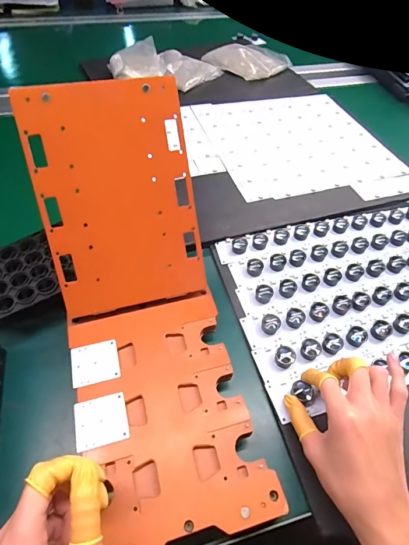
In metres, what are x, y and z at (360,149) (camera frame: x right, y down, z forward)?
(0.300, -0.236, 0.663)

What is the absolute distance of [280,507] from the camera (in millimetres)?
293

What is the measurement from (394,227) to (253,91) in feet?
1.57

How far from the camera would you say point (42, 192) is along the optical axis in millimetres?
348

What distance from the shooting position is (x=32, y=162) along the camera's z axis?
13.47 inches

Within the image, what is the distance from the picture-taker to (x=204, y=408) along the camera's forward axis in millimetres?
344

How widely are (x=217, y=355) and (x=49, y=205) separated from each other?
236 millimetres

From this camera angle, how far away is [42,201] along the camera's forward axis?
35.1 cm

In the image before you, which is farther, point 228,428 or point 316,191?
point 316,191

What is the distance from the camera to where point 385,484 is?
0.28 meters

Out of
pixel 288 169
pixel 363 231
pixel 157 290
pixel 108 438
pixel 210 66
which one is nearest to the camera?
pixel 108 438

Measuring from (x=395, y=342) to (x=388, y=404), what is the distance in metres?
0.13

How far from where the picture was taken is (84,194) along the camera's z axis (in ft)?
1.18

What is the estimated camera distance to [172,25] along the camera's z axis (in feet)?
3.79

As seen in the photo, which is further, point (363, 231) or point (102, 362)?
point (363, 231)

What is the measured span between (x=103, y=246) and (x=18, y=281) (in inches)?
4.64

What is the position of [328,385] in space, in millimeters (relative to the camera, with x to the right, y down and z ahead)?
(117, 106, 325)

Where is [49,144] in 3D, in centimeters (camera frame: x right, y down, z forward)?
(-15.3, -12.6, 34.0)

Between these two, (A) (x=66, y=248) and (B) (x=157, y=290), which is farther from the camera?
(B) (x=157, y=290)

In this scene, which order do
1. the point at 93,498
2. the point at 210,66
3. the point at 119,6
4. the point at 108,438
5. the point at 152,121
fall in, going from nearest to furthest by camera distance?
the point at 93,498 < the point at 108,438 < the point at 152,121 < the point at 210,66 < the point at 119,6

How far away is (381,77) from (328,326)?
0.77 m

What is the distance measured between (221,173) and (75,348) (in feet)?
1.24

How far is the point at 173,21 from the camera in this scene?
1149mm
